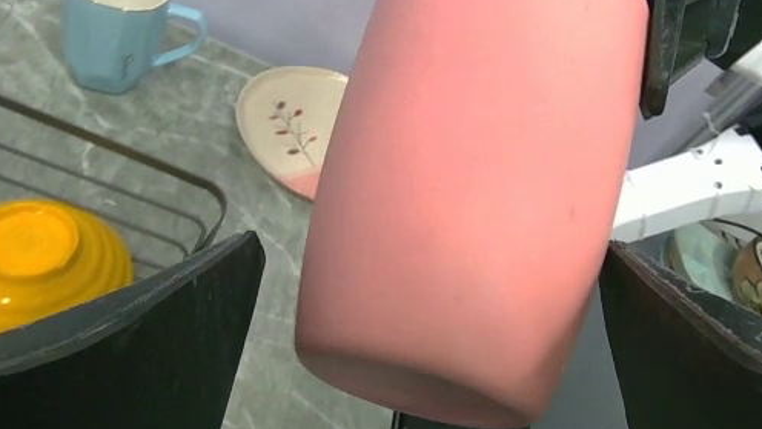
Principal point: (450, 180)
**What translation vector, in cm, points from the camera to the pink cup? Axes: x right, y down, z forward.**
[0.4, -0.1, 11.6]

